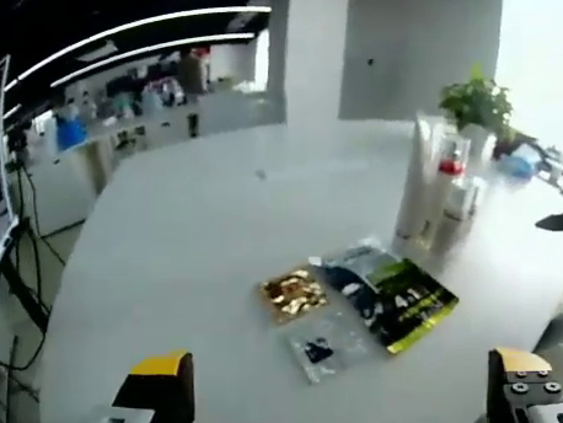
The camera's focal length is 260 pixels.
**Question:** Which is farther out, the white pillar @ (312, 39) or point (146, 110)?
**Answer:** point (146, 110)

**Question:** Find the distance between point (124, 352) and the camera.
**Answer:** 21.0 cm

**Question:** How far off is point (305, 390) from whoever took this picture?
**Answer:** 17.8 cm

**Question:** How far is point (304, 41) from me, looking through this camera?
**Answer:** 231.0 cm

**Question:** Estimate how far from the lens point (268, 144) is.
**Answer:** 83.4 cm

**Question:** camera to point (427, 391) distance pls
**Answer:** 15.6 cm

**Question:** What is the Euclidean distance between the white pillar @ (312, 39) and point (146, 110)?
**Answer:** 229.8 cm

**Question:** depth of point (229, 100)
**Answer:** 120.3 cm

